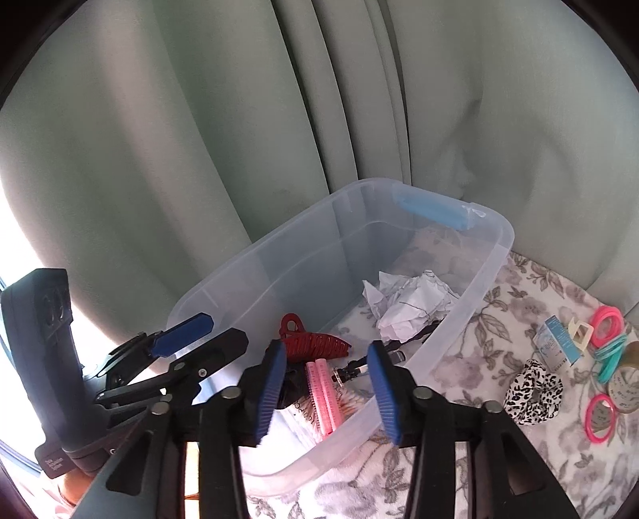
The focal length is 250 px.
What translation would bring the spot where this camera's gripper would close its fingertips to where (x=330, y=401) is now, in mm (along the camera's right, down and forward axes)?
(6, 87, 96)

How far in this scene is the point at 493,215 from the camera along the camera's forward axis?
0.18 metres

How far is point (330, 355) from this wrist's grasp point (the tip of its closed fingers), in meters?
0.16

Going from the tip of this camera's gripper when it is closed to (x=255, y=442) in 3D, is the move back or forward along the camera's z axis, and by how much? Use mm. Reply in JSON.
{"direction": "back", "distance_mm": 65}

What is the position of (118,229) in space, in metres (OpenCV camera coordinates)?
(-0.190, -0.046, 0.166)

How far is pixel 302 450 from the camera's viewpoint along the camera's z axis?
231mm

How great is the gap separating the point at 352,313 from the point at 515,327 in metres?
0.24

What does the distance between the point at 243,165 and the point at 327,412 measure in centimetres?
28.2

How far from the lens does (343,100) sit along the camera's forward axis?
26.2cm

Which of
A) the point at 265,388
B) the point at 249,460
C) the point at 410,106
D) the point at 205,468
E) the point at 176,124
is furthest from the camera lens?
the point at 410,106

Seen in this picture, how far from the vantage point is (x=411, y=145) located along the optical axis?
1.100ft

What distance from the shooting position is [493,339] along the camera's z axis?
0.846 feet

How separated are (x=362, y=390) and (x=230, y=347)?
0.604 ft

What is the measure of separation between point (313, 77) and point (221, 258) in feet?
0.79

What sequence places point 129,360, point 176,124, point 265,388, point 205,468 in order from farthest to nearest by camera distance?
point 176,124 → point 129,360 → point 265,388 → point 205,468

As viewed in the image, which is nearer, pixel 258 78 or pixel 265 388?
pixel 265 388

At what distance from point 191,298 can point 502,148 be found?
1.437 feet

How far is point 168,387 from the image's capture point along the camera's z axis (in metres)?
0.10

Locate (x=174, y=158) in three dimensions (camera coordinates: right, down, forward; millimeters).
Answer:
(-125, -102, 160)

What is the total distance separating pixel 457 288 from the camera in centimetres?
27.0

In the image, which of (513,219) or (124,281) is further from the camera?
(513,219)

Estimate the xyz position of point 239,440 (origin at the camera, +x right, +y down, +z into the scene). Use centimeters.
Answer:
(-2.7, 5.2, 6.4)

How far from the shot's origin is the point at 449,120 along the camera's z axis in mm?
271

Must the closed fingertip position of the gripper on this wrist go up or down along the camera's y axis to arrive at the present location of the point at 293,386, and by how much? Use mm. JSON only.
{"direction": "down", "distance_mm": 75}

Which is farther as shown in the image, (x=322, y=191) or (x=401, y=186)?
(x=322, y=191)

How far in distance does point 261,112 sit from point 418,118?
235mm

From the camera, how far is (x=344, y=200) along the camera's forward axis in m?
0.29
